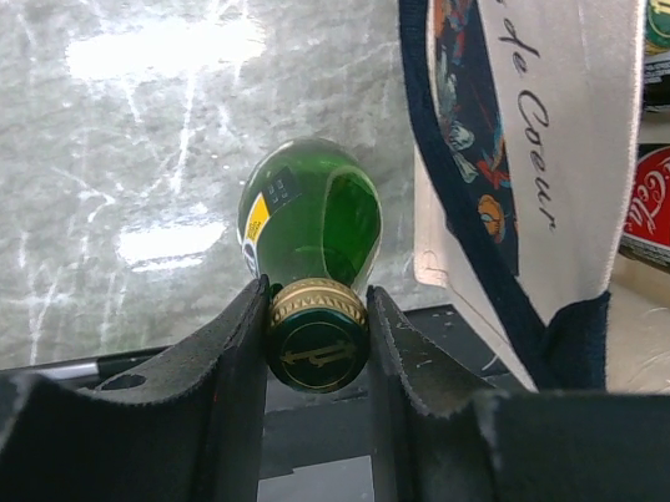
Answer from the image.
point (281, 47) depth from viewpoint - 12.9 inches.
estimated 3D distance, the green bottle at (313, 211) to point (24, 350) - 12.1 inches.
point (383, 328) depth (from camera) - 4.3 inches.
